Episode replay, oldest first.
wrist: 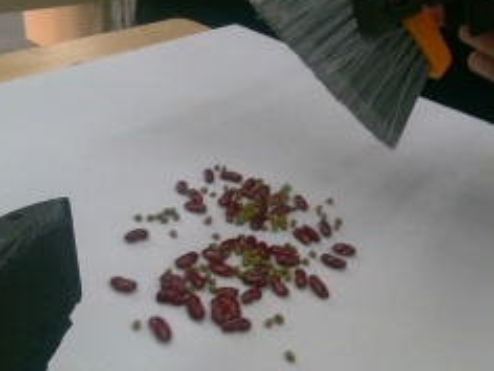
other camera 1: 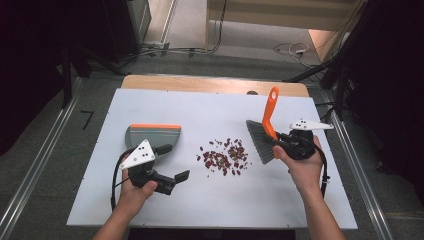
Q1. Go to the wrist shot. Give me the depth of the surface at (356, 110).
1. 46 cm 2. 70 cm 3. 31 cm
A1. 3

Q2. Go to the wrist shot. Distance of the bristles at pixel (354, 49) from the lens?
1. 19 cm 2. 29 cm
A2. 2

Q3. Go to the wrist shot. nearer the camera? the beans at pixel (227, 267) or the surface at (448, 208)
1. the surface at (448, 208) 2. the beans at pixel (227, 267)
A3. 2

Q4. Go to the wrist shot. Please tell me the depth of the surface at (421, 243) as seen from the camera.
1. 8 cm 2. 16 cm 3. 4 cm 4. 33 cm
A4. 4

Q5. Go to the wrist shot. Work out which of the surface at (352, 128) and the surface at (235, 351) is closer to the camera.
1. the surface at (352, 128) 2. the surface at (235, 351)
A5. 2

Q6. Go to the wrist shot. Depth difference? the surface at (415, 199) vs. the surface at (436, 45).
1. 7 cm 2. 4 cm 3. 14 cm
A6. 1

